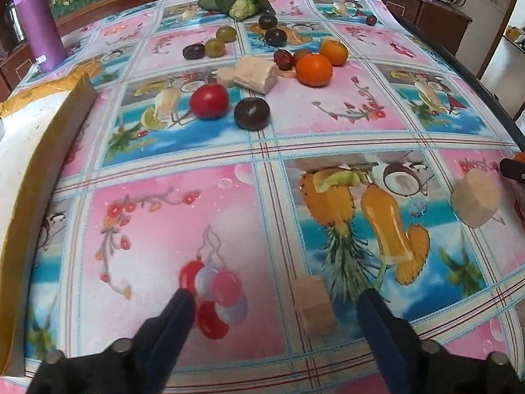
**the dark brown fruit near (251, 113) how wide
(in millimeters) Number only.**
27

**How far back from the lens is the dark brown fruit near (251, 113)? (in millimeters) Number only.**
182

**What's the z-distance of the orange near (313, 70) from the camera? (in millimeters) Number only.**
211

